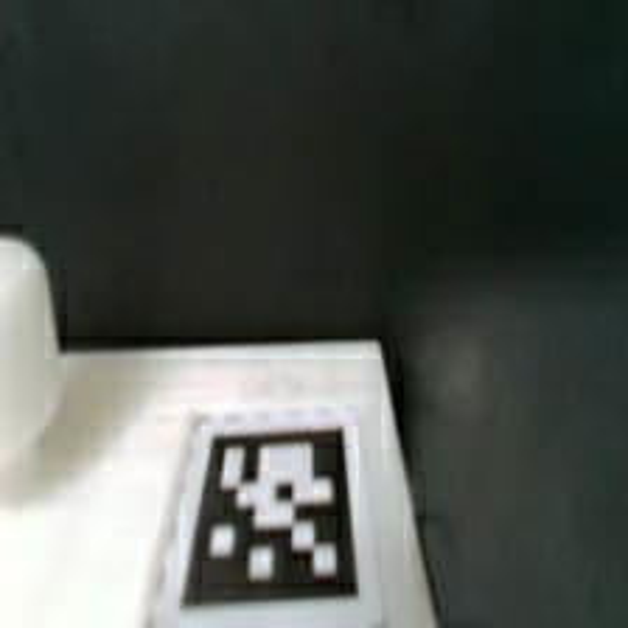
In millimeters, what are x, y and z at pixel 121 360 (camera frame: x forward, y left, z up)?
(82, 36, -5)

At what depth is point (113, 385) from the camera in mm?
77

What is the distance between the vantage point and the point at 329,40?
0.07 m

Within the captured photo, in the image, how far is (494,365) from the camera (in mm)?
85

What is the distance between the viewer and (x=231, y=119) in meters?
0.07

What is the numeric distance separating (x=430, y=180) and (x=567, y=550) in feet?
0.18

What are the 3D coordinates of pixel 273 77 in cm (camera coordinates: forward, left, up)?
(7.3, 0.7, 2.2)

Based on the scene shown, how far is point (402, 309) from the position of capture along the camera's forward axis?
0.271ft

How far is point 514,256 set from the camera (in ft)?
0.26

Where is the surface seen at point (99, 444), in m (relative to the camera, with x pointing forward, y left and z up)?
(0.068, 0.034, -0.012)

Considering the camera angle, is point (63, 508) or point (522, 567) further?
point (522, 567)

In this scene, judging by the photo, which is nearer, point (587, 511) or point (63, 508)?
point (63, 508)

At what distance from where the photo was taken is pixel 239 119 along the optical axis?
0.07m

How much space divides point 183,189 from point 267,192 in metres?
0.01

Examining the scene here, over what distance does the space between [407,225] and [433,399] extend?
21mm

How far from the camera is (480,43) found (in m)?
0.07

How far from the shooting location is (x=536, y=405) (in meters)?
0.09

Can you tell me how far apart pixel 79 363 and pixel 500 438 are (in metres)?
0.08

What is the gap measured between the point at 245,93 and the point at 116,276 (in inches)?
1.23

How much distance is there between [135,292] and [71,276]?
1.2 centimetres
